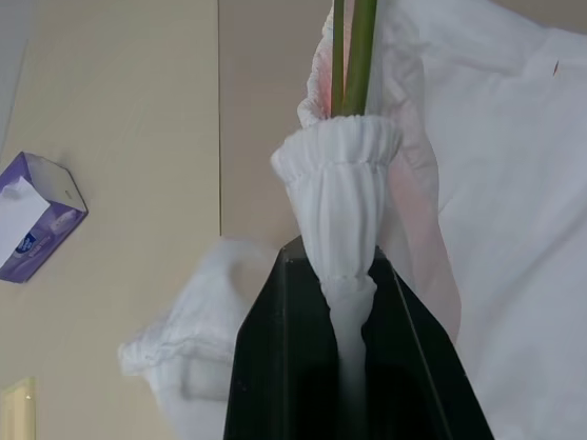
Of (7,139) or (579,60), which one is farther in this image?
(7,139)

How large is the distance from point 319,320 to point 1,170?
0.647m

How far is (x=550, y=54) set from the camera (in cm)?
26.2

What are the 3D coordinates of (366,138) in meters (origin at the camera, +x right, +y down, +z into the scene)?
(0.011, -0.013, 0.065)

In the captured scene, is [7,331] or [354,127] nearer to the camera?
[354,127]

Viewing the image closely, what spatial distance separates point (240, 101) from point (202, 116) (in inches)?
1.77

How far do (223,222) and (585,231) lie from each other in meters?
0.258

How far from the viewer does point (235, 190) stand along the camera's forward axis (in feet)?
1.209

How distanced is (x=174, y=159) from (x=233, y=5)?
7.32 inches

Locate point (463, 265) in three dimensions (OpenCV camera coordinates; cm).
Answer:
(9.9, 2.7, 24.5)

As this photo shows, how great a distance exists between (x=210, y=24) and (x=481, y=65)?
312 mm

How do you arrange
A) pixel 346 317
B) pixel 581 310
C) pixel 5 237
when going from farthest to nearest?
pixel 5 237
pixel 581 310
pixel 346 317

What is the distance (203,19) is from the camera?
1.541 ft

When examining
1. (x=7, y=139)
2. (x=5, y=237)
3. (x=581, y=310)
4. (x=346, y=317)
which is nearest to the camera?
(x=346, y=317)

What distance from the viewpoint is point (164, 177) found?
415 millimetres

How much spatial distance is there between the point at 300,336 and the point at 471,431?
2.6 cm

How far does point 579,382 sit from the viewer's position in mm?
206

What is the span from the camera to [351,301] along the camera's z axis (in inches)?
2.51

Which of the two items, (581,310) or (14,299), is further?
(14,299)

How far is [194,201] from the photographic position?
0.387 meters

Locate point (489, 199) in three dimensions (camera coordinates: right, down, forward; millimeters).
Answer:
(118, -12, 252)

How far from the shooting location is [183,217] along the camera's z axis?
1.269 feet

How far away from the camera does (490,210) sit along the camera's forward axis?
0.820 feet
